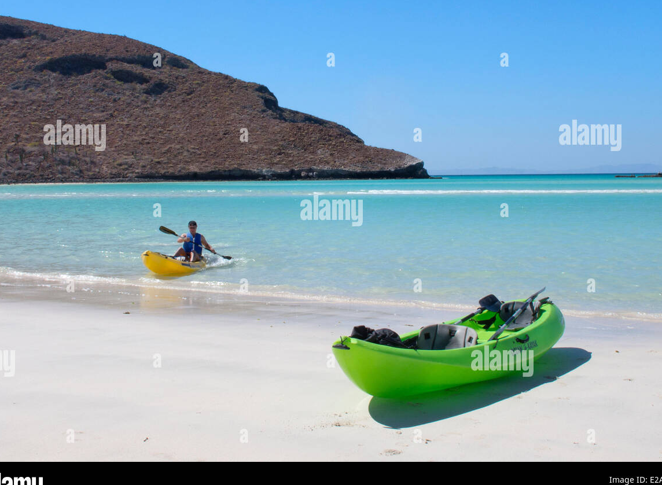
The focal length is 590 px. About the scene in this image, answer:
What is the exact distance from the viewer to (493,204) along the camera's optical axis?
31959mm

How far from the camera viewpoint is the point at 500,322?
594cm

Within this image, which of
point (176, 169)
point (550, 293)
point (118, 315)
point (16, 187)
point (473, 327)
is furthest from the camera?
point (176, 169)

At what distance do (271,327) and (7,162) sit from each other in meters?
64.5

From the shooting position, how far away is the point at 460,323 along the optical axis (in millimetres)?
5787

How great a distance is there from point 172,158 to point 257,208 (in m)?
45.1

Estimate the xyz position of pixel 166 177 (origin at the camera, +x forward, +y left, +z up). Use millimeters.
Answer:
(66647, 18574, 7283)

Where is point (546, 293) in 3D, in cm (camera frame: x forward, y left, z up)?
(888, -324, -76)

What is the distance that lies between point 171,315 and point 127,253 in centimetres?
672

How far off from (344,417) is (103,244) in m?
12.5

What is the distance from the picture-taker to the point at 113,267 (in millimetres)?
11923

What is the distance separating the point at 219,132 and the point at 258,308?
239ft

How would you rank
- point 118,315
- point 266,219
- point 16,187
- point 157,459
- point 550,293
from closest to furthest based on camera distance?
point 157,459 < point 118,315 < point 550,293 < point 266,219 < point 16,187

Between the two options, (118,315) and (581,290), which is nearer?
(118,315)

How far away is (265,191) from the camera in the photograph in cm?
4672

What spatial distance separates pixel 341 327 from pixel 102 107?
79521 millimetres

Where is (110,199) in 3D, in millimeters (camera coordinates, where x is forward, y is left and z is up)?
(36867, 13736, 2692)

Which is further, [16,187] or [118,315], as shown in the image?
[16,187]

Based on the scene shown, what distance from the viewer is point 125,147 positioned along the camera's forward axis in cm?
7012

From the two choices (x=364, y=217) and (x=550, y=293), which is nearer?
(x=550, y=293)

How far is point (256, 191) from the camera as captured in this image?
1880 inches
